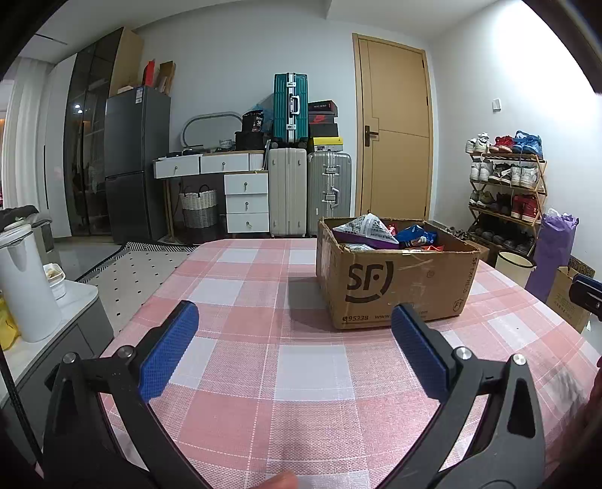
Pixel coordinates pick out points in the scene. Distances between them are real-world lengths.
The spot at (394, 292) and the spot at (237, 94) sit about 2.82 meters from each other.
The spot at (423, 100) and the spot at (262, 392) sit about 3.51 meters from each other.
The spot at (167, 166) and the spot at (193, 54) sit about 1.67 meters from each other.
Between the spot at (193, 54) and the spot at (394, 292), the one more in the foreground is the spot at (394, 292).
Between the spot at (267, 310) and the spot at (167, 166), the greater distance from the camera belongs to the spot at (167, 166).
Checking the spot at (423, 100) against the spot at (262, 392), the one with less depth is the spot at (262, 392).
The distance from the camera to the spot at (237, 94) is 2.31 meters.
